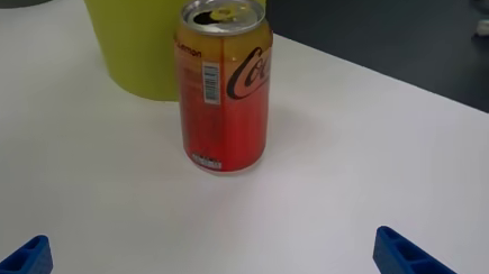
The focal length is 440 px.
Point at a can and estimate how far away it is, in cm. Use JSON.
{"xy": [224, 57], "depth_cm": 26.9}
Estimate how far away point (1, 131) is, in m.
0.390
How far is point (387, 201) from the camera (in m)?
0.317
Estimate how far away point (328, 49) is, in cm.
173.9
